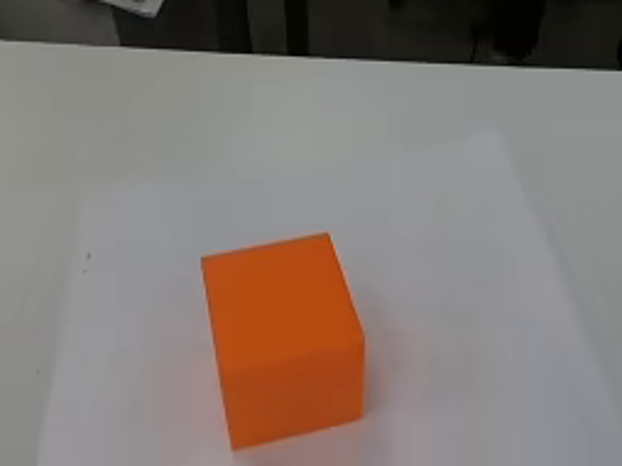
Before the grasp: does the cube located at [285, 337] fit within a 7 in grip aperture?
yes

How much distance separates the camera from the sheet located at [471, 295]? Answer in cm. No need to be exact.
Approximately 54 cm.

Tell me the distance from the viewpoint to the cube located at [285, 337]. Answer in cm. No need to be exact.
The camera is 42 cm from the cube located at [285, 337].

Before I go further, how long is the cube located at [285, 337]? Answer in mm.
Best guess, 118 mm.

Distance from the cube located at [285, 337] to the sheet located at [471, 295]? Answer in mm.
~174 mm

